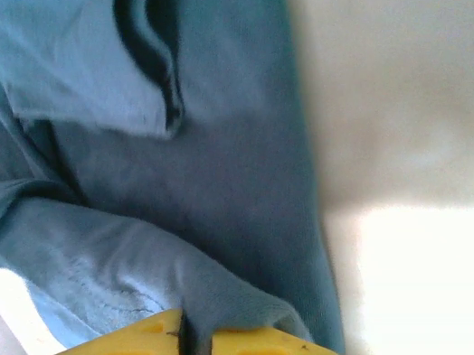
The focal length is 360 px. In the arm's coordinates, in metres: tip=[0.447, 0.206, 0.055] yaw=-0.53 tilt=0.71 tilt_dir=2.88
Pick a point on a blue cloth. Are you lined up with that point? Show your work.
Blue cloth: pixel (126, 102)
Where the gripper would land, going straight down: (259, 258)
Error right in the image ≈ -0.048 m
Error up in the image ≈ 0.041 m
Image right, in the arm's axes = (cos(yaw), sin(yaw)) = (cos(-0.53), sin(-0.53)) = (0.863, -0.506)
Image up, in the arm's axes = (-sin(yaw), cos(yaw)) = (0.506, 0.863)
Move = error right × image right + error up × image up = -0.048 × (0.863, -0.506) + 0.041 × (0.506, 0.863) = (-0.021, 0.060) m
New position = tip + move = (0.447, 0.206) + (-0.021, 0.060) = (0.426, 0.266) m
Length of the move = √((-0.021)² + 0.060²) = 0.064 m
Lined up (within 0.02 m)? 0.064 ≥ 0.02, so no
